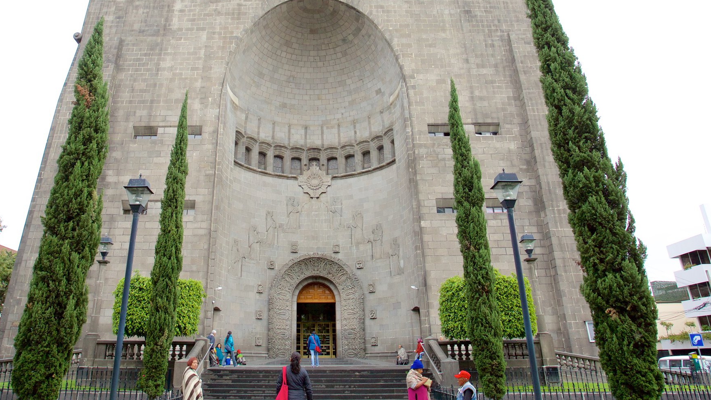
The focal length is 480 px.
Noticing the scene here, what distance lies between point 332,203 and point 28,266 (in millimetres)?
12801

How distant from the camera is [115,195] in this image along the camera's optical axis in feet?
60.2

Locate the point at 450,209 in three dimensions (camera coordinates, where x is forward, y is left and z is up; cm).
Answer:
(1964, -373, -34)

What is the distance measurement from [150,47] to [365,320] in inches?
626

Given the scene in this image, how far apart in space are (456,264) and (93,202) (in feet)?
44.2

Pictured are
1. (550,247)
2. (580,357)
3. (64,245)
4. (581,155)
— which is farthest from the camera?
(550,247)

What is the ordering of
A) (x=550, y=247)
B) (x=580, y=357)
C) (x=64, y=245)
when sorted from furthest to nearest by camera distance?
(x=550, y=247), (x=580, y=357), (x=64, y=245)

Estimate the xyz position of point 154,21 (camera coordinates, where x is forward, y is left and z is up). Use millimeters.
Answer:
(21710, 9656, 8584)

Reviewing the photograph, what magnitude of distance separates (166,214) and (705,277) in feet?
156

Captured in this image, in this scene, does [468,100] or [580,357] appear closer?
[580,357]

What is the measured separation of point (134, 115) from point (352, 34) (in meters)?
11.3

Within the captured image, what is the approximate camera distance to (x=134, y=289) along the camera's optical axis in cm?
1596

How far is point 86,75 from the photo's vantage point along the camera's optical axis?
31.7ft

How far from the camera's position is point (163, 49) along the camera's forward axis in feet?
69.5

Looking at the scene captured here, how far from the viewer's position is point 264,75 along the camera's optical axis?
2376cm

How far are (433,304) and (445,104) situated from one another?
340 inches

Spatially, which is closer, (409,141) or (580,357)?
(580,357)

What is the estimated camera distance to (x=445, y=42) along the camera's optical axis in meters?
22.6

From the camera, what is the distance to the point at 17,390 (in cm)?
743

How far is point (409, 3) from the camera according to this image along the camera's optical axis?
76.9 ft

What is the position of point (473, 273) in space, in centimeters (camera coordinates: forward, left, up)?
(1195, -279, -173)

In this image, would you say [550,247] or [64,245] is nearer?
[64,245]

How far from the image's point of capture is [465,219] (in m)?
12.3
